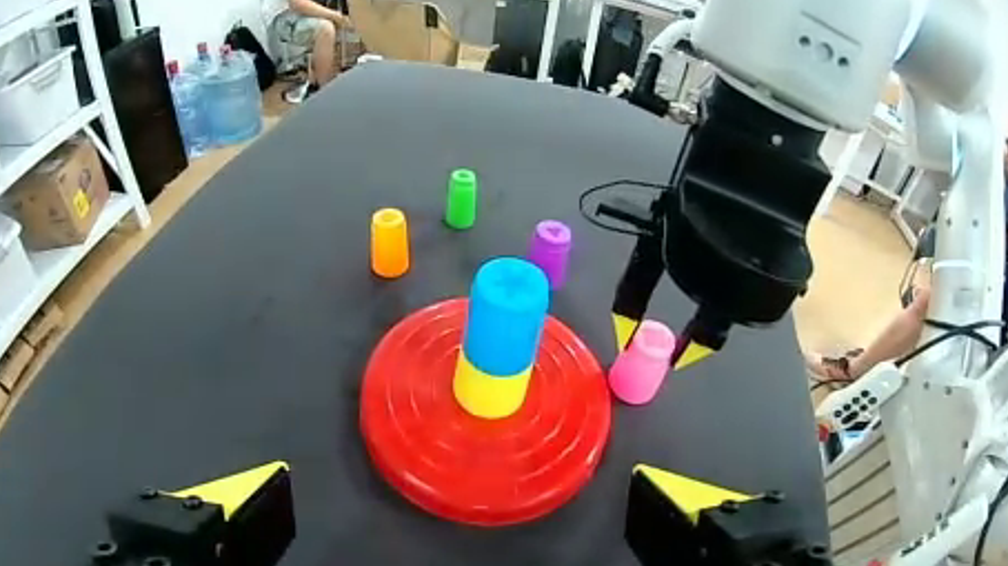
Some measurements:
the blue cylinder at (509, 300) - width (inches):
1.5
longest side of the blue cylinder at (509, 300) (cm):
6.5
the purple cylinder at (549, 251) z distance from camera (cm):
37.6
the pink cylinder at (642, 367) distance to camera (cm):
30.4
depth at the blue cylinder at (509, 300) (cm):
22.7
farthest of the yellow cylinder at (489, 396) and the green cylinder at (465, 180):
green cylinder
